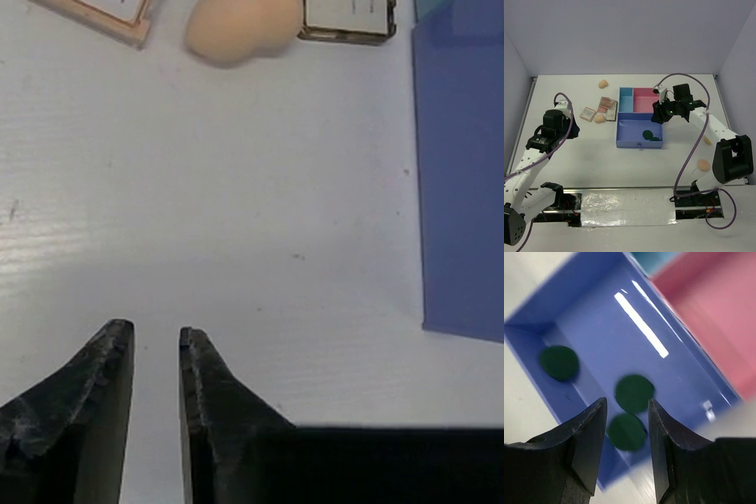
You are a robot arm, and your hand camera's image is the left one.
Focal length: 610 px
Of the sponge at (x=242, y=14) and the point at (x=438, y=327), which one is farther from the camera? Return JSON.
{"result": "point at (x=438, y=327)"}
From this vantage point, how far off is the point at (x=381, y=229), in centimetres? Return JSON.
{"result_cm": 33.2}
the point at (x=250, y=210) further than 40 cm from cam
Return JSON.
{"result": false}
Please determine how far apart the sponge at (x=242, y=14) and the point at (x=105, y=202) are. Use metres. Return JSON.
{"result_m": 0.107}
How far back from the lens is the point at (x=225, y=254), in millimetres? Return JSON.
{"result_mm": 304}
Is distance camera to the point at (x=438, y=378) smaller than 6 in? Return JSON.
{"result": false}
